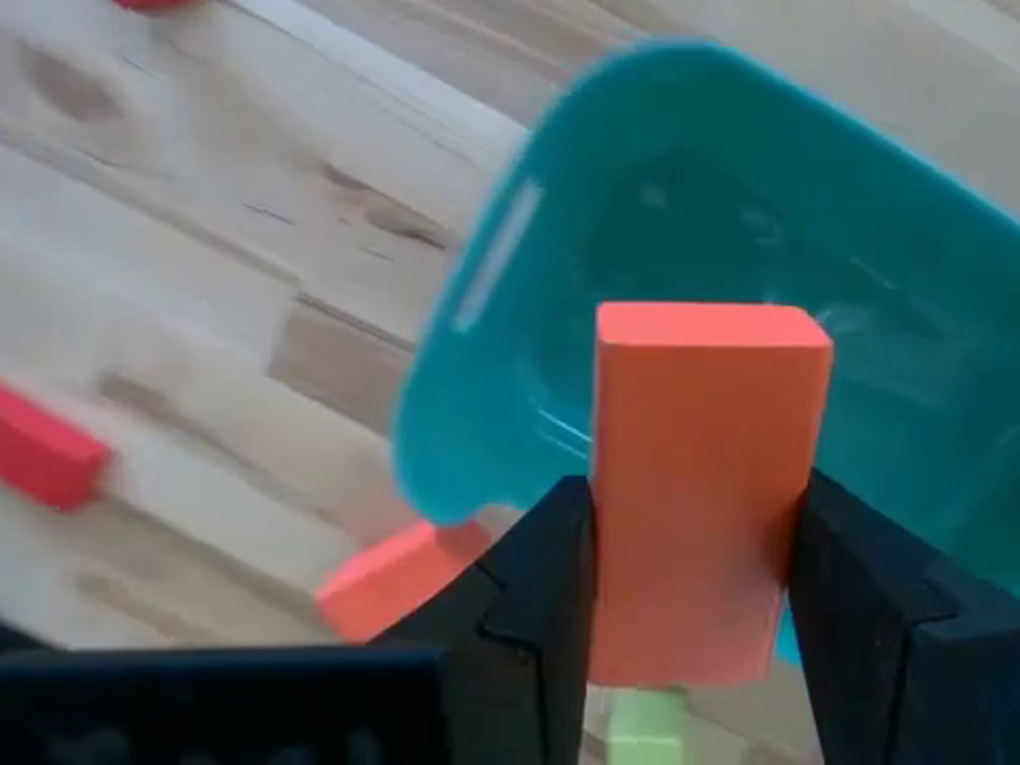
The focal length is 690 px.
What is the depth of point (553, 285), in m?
0.246
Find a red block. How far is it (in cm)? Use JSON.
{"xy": [35, 449], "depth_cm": 28.1}
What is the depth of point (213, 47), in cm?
24.1
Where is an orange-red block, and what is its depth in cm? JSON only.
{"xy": [715, 370], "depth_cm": 8.4}
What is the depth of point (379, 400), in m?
0.274
